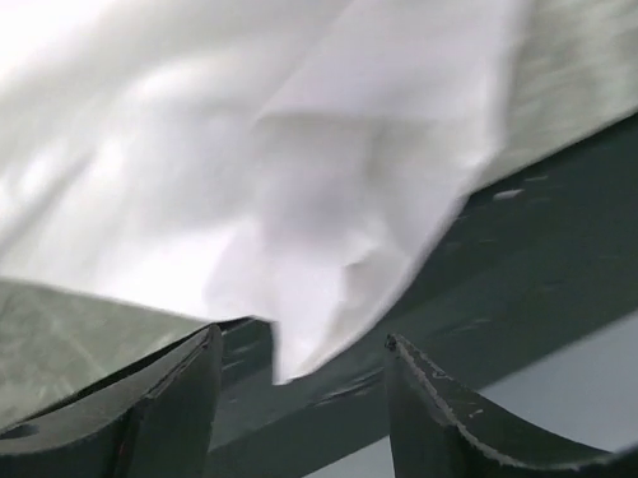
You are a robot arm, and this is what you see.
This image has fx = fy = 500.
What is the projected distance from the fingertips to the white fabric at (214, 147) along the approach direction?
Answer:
roughly 65 millimeters
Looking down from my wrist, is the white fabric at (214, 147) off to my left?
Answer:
yes
